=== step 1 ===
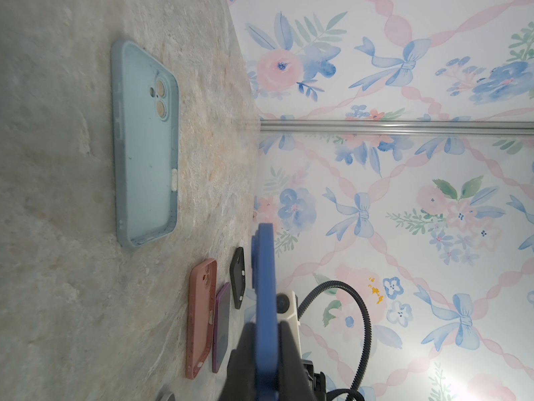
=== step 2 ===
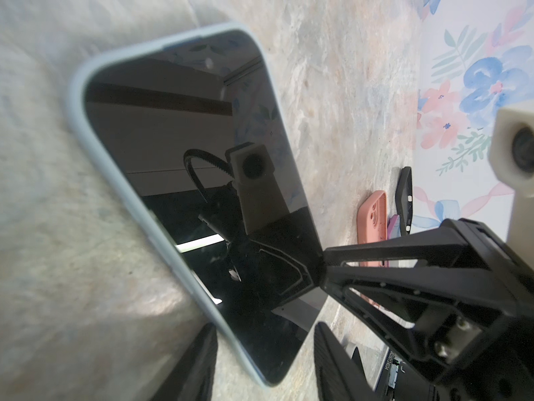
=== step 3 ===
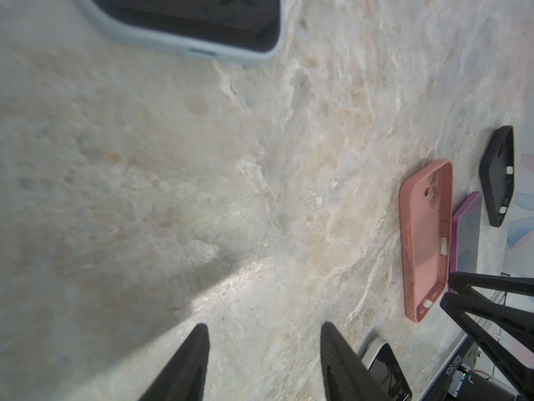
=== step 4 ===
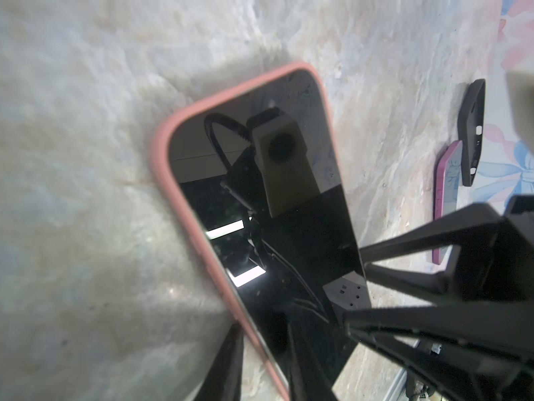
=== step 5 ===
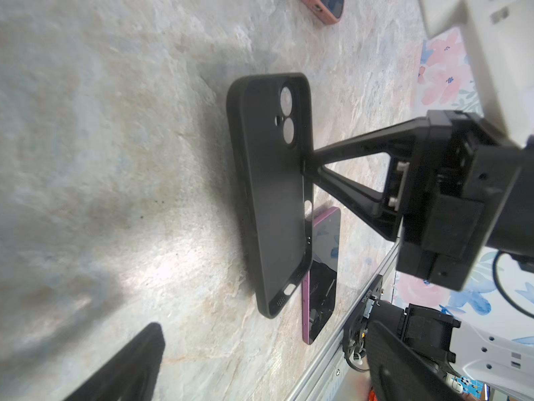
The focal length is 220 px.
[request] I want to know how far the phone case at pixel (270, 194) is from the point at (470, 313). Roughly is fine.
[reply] 754 millimetres
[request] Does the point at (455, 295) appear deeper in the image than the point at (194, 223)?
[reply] yes
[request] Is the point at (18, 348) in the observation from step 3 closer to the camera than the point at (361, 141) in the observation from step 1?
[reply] yes
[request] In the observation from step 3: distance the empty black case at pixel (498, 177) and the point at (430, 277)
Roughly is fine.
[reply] 185 millimetres
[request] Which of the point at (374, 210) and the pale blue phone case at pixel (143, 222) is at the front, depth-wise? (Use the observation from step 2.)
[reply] the pale blue phone case at pixel (143, 222)
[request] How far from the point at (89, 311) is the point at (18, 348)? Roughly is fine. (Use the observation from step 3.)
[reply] 20 millimetres
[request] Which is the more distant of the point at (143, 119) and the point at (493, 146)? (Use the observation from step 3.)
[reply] the point at (493, 146)
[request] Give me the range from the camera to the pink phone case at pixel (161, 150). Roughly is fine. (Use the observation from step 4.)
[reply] 64 millimetres
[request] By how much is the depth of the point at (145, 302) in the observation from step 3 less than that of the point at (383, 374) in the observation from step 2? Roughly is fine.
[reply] 293 millimetres
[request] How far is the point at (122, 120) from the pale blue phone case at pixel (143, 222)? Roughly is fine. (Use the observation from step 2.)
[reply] 30 millimetres
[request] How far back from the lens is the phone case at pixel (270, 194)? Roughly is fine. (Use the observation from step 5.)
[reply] 147 millimetres
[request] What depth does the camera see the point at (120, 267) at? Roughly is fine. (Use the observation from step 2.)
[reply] 68 millimetres
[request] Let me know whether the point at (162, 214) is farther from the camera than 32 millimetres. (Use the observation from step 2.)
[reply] yes
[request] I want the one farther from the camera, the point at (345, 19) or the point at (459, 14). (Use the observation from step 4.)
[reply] the point at (459, 14)
